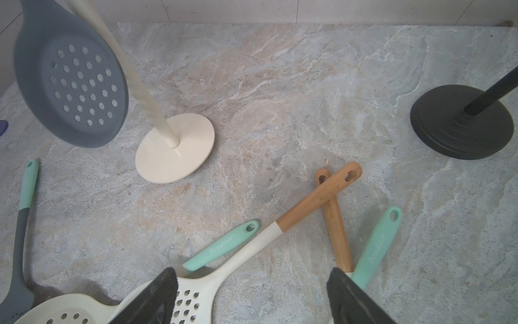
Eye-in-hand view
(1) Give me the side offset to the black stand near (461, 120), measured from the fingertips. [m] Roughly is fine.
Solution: right by 0.29 metres
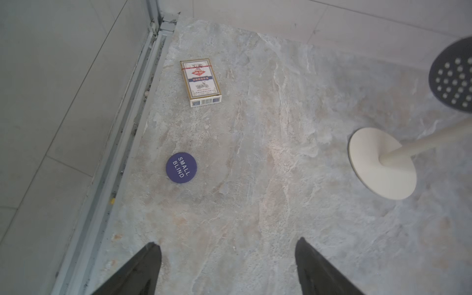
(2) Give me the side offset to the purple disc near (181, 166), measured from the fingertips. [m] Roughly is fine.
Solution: left by 0.08 metres
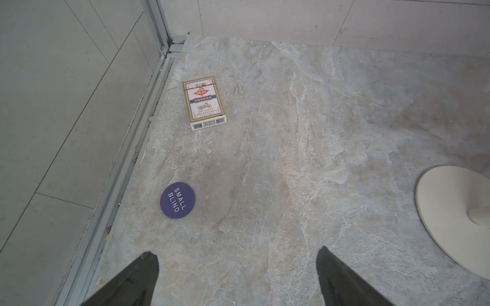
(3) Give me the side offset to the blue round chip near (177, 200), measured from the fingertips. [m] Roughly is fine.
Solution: left by 0.08 metres
